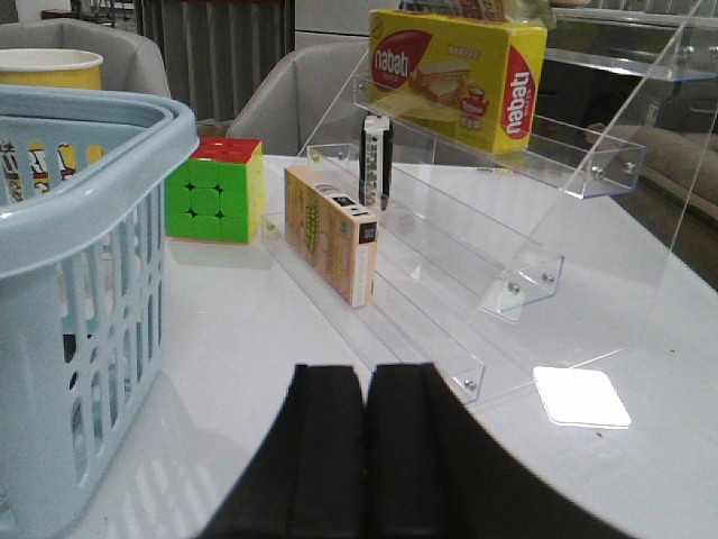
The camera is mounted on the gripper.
Input: how about the point at (504, 355), is it farther than 7.1 in from the camera
Answer yes or no.
Output: yes
Input: What's the camera depth reading for the point at (353, 386)? Tell me briefly.
Output: Measured from the camera, the point at (353, 386) is 4.1 in away.
Input: What's the distance to the point at (248, 437) from the camera position? Tell me briefly.
Output: The distance between the lens and the point at (248, 437) is 13.8 in.
Input: Report the point-to-point distance between the point at (228, 291) and the point at (332, 519). Tell me briefly.
Output: The distance separating the point at (228, 291) and the point at (332, 519) is roughly 17.9 in.
